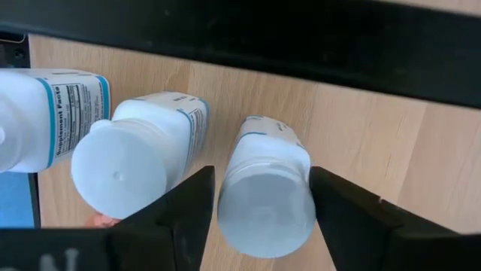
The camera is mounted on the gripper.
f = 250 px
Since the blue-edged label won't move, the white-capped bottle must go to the left in the image to meet it.
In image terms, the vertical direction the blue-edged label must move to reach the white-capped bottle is down.
